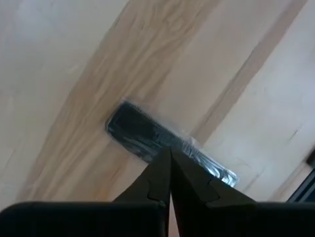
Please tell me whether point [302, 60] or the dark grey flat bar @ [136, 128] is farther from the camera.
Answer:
point [302, 60]
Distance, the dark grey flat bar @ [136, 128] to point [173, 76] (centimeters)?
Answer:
about 4.4 cm
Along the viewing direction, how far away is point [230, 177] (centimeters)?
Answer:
about 18.8 cm
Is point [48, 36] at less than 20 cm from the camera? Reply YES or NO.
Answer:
YES
